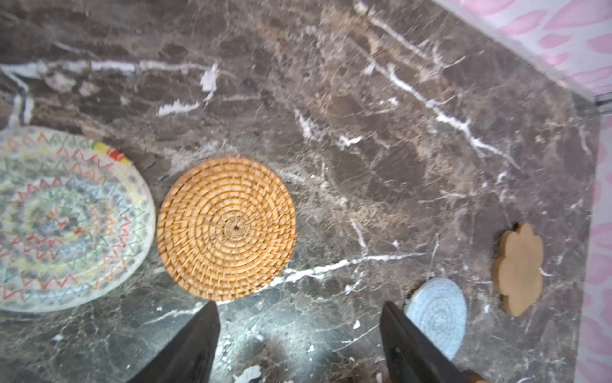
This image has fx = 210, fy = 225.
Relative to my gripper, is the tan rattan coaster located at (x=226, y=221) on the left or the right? left
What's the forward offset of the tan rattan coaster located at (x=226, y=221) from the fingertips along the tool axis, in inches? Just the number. 3.2
